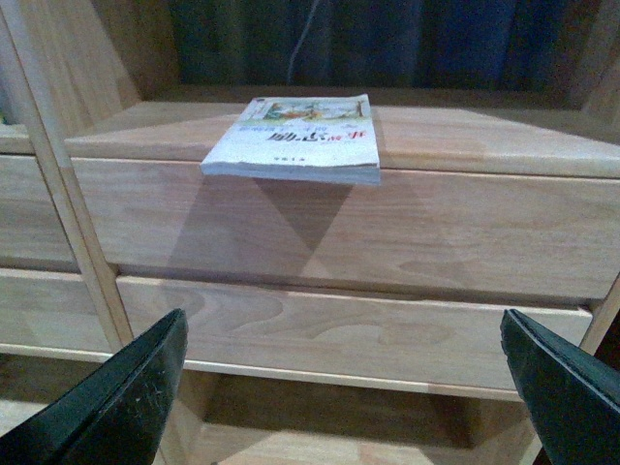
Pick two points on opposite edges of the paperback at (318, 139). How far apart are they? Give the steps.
Physical span ≈ 13.8 cm
Edges: (219, 139), (376, 139)
Span in the image = 376 − 219 = 157 px
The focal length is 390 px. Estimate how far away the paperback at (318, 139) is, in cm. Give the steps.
Distance from the camera = focal length × physical span ÷ span in the image = 390 × 13.8 ÷ 157 = 34.3 cm
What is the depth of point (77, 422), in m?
0.06
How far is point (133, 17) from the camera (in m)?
0.48
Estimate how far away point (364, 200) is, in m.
0.36
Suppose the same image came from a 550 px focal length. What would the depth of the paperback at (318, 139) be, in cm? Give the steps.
Distance from the camera = focal length × physical span ÷ span in the image = 550 × 13.8 ÷ 157 = 48.3 cm
